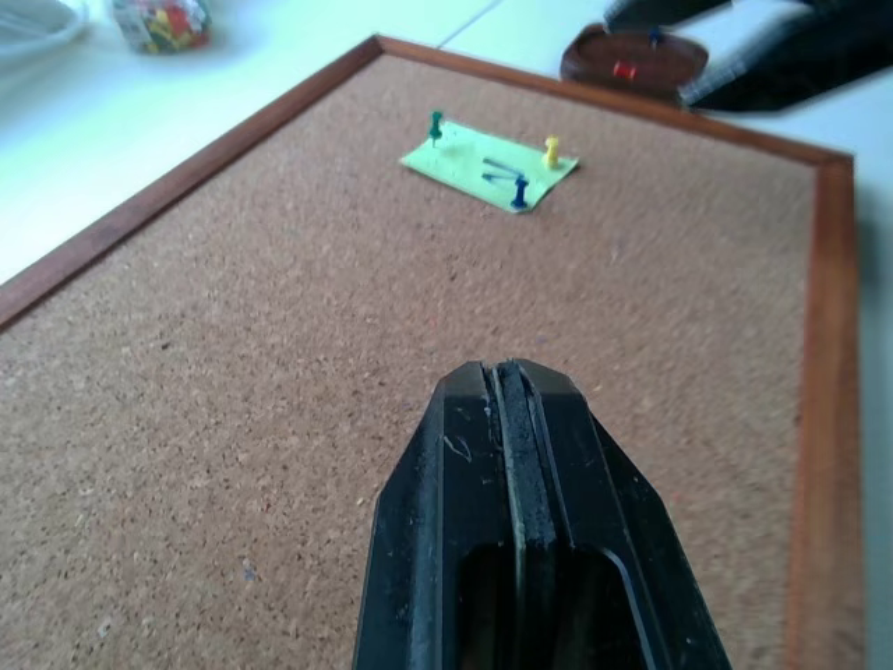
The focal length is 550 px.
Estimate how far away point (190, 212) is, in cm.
24.0
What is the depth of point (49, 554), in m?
0.145
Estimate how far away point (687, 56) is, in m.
0.330
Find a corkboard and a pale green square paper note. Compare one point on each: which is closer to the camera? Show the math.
Corkboard: at (215, 398), depth ~ 17.9 cm
Pale green square paper note: at (472, 161), depth ~ 27.2 cm
Depths: 17.9 < 27.2
Closer: corkboard
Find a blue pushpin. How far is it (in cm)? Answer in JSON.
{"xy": [522, 182], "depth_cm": 24.3}
